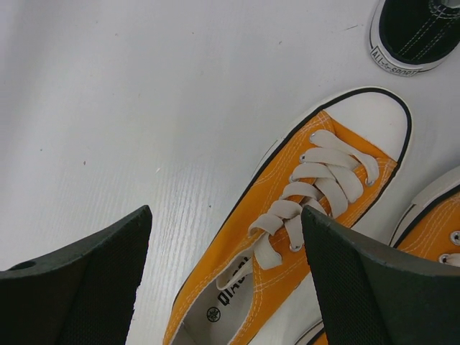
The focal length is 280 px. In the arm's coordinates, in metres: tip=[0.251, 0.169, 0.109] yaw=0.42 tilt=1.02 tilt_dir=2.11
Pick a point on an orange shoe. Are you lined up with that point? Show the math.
Orange shoe: at (348, 143)
Where the gripper would land if lowered straight down: (241, 212)
Gap right in the image ≈ 0.077 m
Gap up in the image ≈ 0.047 m
Image right, in the arm's axes = (cos(yaw), sin(yaw)) = (cos(0.42), sin(0.42)) = (0.913, 0.408)
Image up, in the arm's axes = (-sin(yaw), cos(yaw)) = (-0.408, 0.913)
Move = gap right × image right + gap up × image up = 0.077 × (0.913, 0.408) + 0.047 × (-0.408, 0.913) = (0.051, 0.074) m
Goal = tip + move = (0.251, 0.169) + (0.051, 0.074) = (0.302, 0.243) m
Distance to move = √(0.051² + 0.074²) = 0.090 m
Lined up (within 0.02 m)? 0.090 ≥ 0.02, so no
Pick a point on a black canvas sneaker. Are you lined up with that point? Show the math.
Black canvas sneaker: at (414, 35)
Where the gripper would land if lowered straight down: (241, 212)
Gap right in the image ≈ 0.120 m
Gap up in the image ≈ 0.115 m
Image right, in the arm's axes = (cos(yaw), sin(yaw)) = (cos(0.42), sin(0.42)) = (0.913, 0.408)
Image up, in the arm's axes = (-sin(yaw), cos(yaw)) = (-0.408, 0.913)
Move = gap right × image right + gap up × image up = 0.120 × (0.913, 0.408) + 0.115 × (-0.408, 0.913) = (0.063, 0.154) m
Goal = tip + move = (0.251, 0.169) + (0.063, 0.154) = (0.314, 0.323) m
Distance to move = √(0.063² + 0.154²) = 0.166 m
Lined up (within 0.02 m)? 0.166 ≥ 0.02, so no
